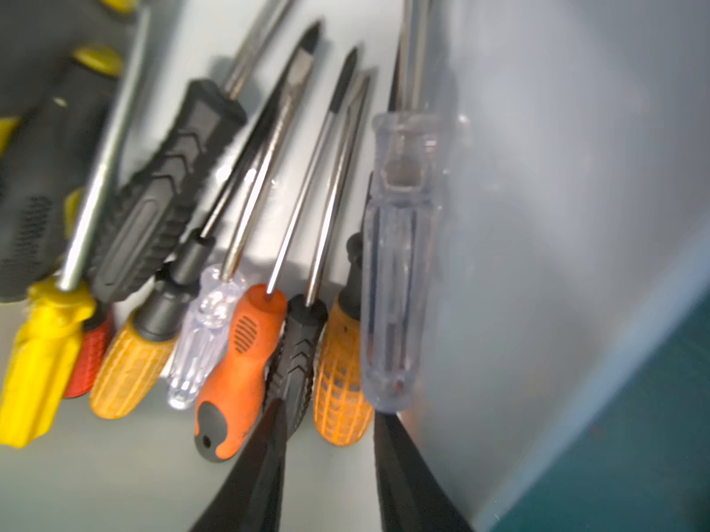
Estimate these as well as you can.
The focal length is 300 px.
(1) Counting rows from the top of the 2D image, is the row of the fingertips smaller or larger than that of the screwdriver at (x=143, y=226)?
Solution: larger
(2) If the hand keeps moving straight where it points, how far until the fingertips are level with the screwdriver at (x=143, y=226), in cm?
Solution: 2.8 centimeters
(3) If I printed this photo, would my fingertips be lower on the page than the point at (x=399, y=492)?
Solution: no
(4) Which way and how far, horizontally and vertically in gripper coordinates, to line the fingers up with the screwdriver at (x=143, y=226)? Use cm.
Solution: 6.2 centimeters to the left, 5.4 centimeters up
